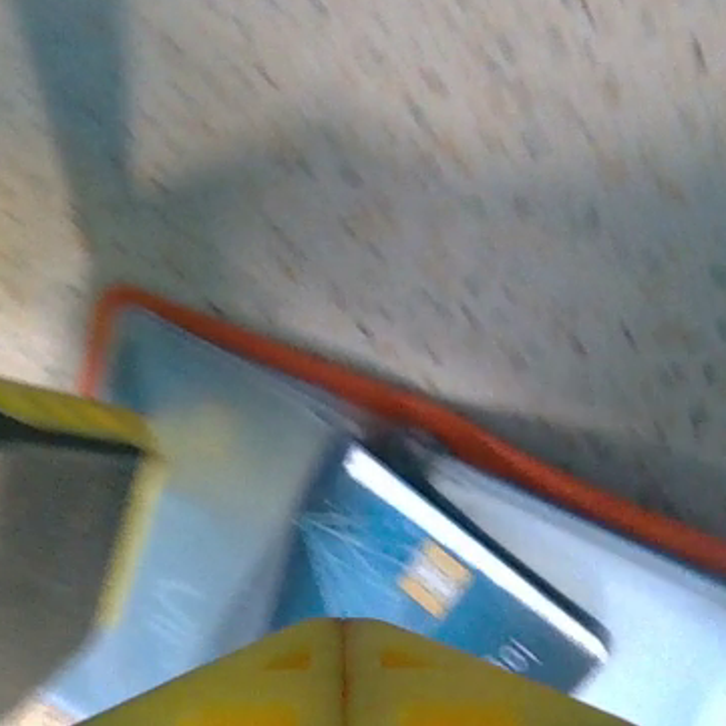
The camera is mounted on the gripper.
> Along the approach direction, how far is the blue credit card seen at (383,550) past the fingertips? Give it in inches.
1.6
